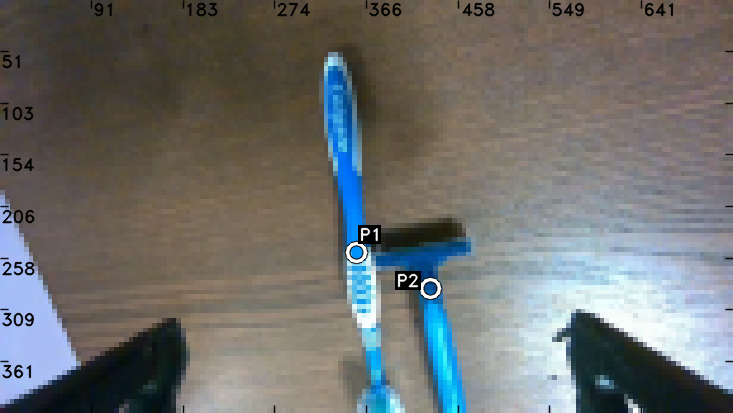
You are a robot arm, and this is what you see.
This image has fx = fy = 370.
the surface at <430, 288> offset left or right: 0.03m right
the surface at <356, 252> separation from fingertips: 0.06m
